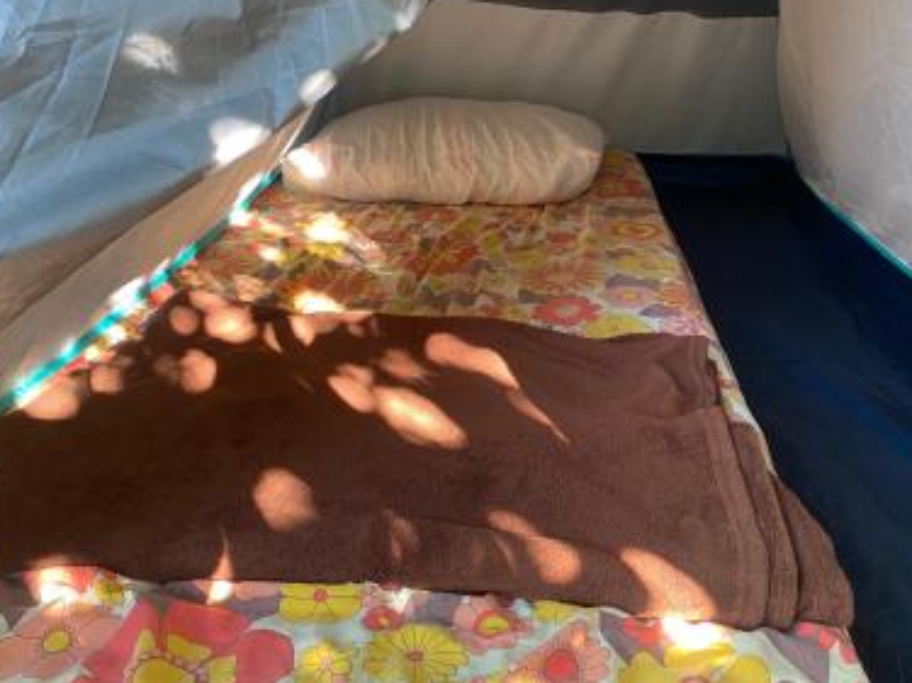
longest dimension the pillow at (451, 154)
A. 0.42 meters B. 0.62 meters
B.
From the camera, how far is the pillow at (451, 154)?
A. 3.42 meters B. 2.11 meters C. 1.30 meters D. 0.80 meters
B.
